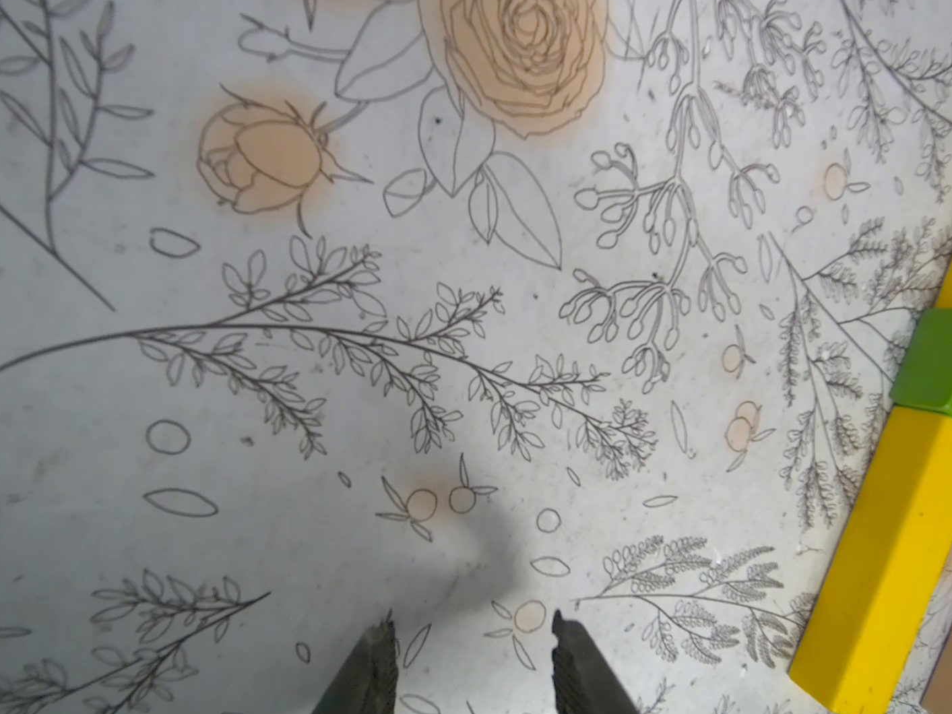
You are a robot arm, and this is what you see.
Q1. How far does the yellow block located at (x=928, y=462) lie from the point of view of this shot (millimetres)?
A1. 135

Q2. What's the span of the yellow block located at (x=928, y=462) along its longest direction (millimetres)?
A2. 89

